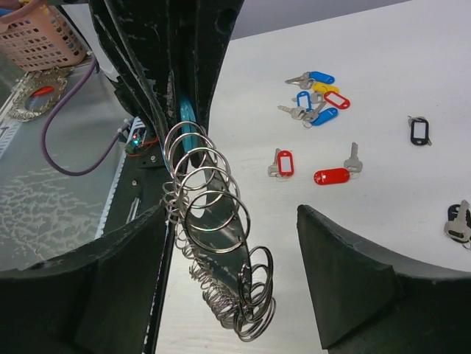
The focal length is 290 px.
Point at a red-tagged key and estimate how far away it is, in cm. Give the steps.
Pixel: (333, 176)
Edge pixels: (313, 178), (349, 174)
Size in the image = √((349 − 313)² + (178 − 174)²) = 36 px
Physical size ≈ 4.9 cm
Depth = focal length × physical size ÷ size in the image = 290 × 4.9 ÷ 36 = 39.5 cm
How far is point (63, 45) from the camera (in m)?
0.752
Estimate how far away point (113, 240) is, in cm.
9.6
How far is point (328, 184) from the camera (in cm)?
40.2
